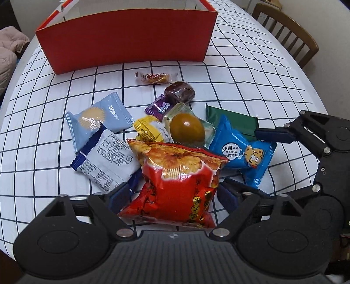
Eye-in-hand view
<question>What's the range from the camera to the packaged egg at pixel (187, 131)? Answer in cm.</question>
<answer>18.5 cm</answer>
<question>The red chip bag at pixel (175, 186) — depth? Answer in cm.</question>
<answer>12.1 cm</answer>
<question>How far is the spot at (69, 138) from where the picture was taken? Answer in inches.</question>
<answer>7.6 in</answer>
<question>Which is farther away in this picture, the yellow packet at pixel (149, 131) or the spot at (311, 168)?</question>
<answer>the spot at (311, 168)</answer>
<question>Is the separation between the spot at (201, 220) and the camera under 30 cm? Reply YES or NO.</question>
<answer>YES</answer>
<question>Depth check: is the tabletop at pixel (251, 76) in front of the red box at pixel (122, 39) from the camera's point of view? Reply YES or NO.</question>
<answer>NO</answer>
